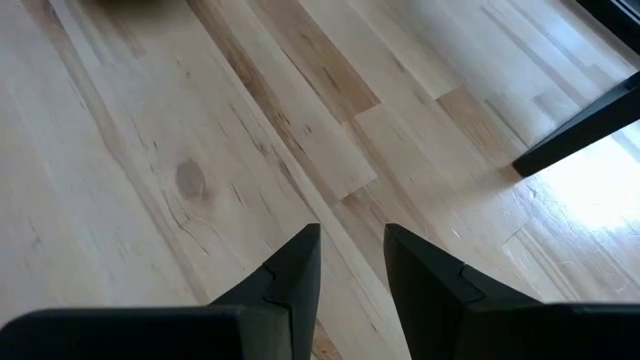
<question>depth of the spot at pixel (420,232)
Roughly is fine.</question>
<answer>22 cm</answer>
<question>distance camera the spot at pixel (110,209)
Roughly is fine.</question>
<answer>19 cm</answer>
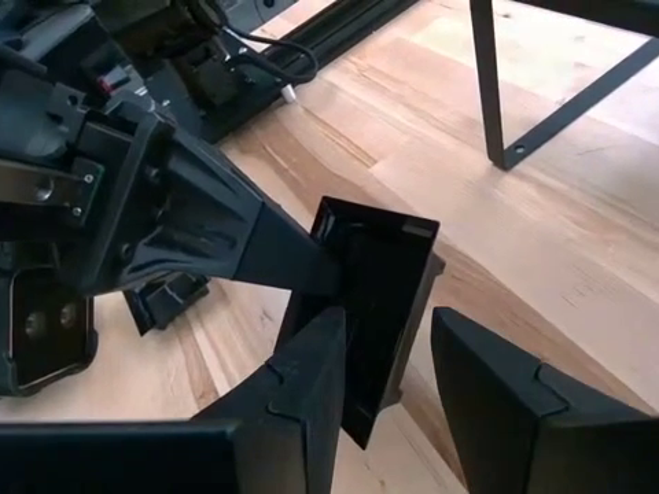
<question>depth of the spot at pixel (2,415)
Roughly is fine.</question>
<answer>35 cm</answer>
<question>distance camera the spot at pixel (547,317)
Roughly is fine.</question>
<answer>23 cm</answer>
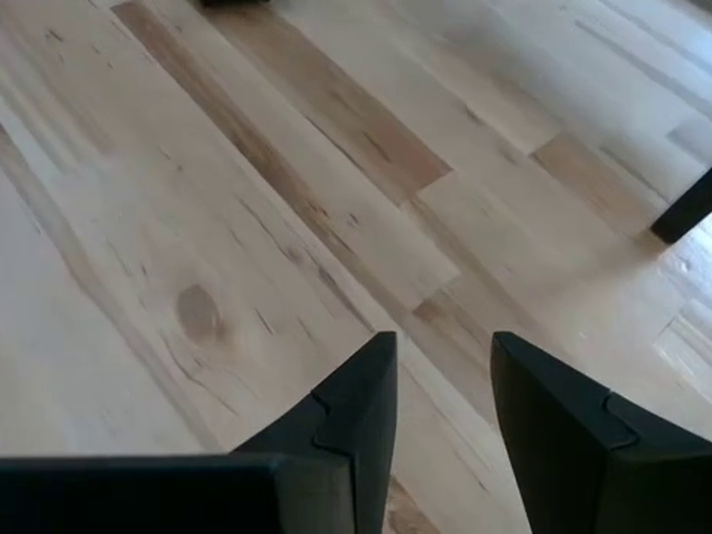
<question>depth of the spot at pixel (662,100)
Roughly is fine.</question>
<answer>31 cm</answer>
<question>distance camera the spot at pixel (255,258)
Roughly is fine.</question>
<answer>24 cm</answer>
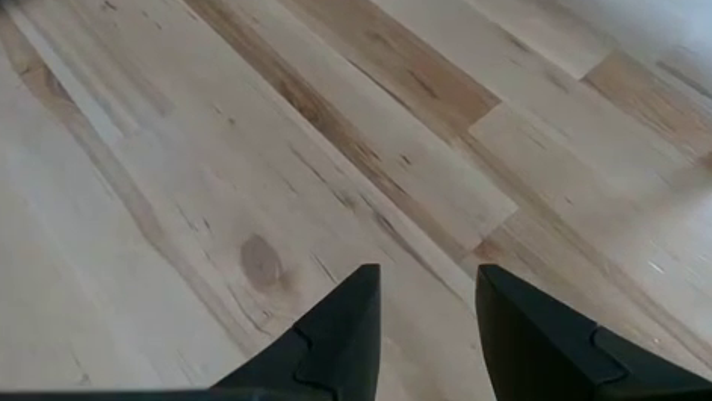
<question>depth of the spot at pixel (572,333)
Roughly is fine.</question>
<answer>7 cm</answer>
<question>distance camera the spot at pixel (277,46)
Roughly is fine.</question>
<answer>29 cm</answer>
